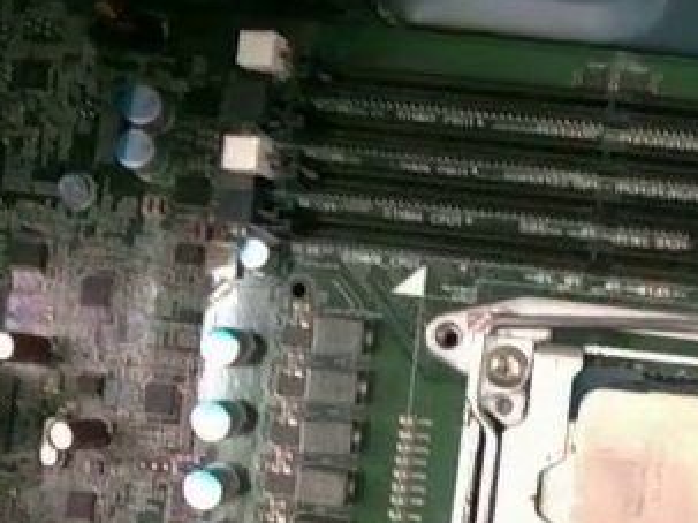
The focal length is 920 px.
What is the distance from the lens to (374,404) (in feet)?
0.62

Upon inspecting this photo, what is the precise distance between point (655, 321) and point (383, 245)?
5.8 centimetres

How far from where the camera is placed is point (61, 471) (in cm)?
20.1

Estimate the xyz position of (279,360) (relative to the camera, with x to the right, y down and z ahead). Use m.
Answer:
(-0.014, 0.021, 0.194)

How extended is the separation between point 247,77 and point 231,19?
2.0cm

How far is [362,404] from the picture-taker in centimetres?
19.0

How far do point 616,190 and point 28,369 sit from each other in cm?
13.0

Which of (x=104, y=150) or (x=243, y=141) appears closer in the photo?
(x=243, y=141)

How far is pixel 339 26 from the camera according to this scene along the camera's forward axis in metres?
0.20

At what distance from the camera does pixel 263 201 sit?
18.5 centimetres

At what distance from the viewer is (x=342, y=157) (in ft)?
0.64

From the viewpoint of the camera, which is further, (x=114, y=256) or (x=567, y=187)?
(x=114, y=256)

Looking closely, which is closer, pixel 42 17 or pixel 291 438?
pixel 291 438

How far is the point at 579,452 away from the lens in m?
0.17

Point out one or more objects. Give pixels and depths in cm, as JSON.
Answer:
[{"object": "metal-framed socket", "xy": [475, 498], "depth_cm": 17.9}, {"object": "cpu", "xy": [659, 498], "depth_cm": 16.8}]

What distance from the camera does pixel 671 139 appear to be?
18.3cm

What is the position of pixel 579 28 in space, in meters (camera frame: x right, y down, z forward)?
(0.048, -0.048, 0.190)
